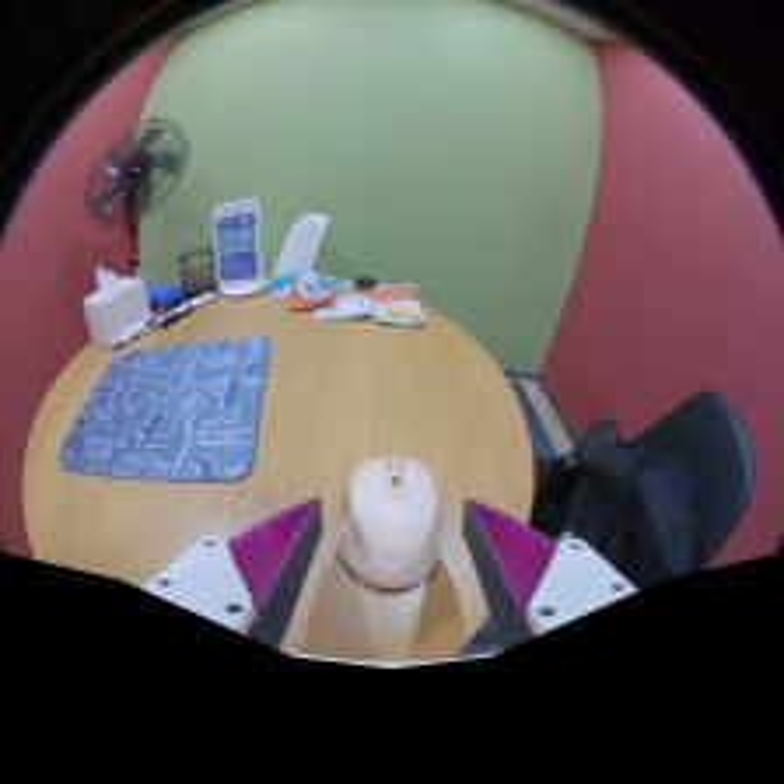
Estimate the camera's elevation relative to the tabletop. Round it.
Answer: 22 centimeters
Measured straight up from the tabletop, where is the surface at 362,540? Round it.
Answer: 3 centimeters
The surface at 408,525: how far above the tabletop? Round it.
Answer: 4 centimeters
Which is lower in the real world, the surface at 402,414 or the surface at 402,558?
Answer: the surface at 402,414
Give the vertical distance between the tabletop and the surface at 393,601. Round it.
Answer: 0 centimeters
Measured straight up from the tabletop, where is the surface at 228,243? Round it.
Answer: 11 centimeters
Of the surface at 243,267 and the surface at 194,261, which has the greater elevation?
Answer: the surface at 194,261
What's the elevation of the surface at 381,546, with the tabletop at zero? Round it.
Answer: 3 centimeters
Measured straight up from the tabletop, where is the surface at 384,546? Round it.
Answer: 3 centimeters
